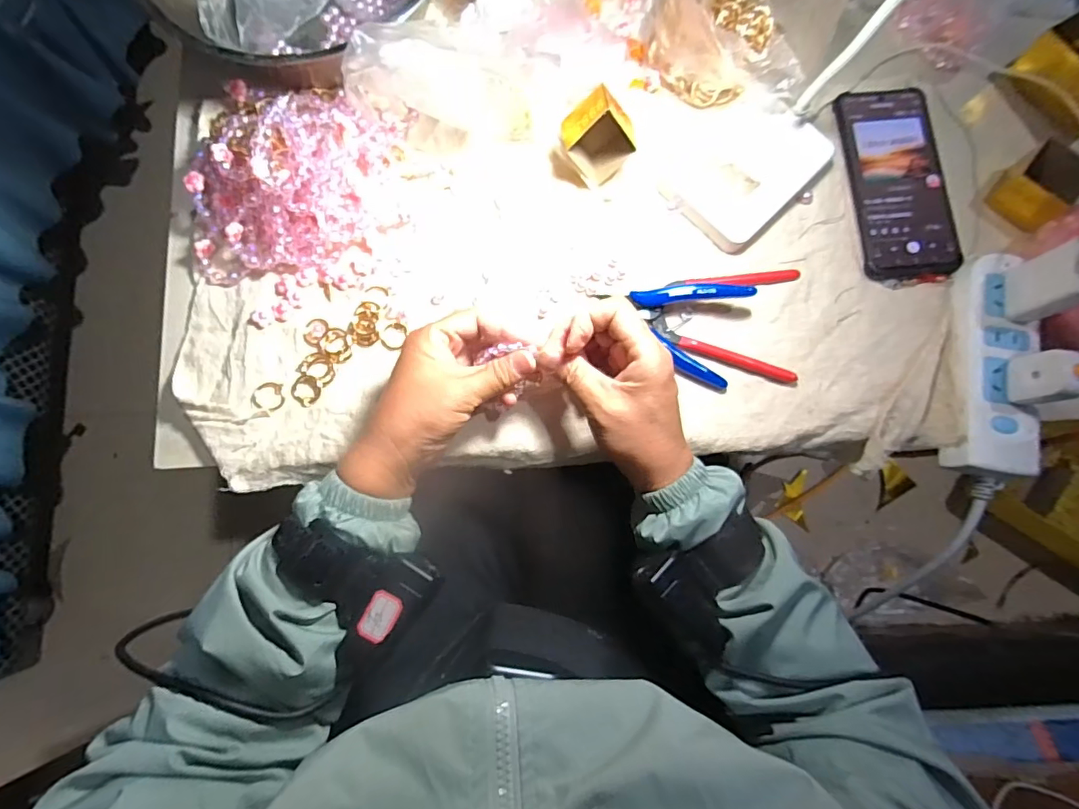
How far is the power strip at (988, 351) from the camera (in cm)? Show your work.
Edges: (990, 254), (988, 474)
True size parallel to the image plane ≈ 16.5 cm
Size in pixels = sqrt((990 - 988)^2 + (474 - 254)^2) = 220 px
Focal length ≈ 500 px
Distance from the camera = focal length * true size / size in pixels = 500 * 16.5 / 220 = 37.5 cm
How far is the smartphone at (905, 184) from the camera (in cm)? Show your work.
Edges: (878, 91), (916, 281)
True size parallel to the image plane ≈ 15.8 cm
Size in pixels = sqrt((916 - 878)^2 + (281 - 91)^2) = 194 px
Distance from the camera = focal length * true size / size in pixels = 500 * 15.8 / 194 = 40.7 cm
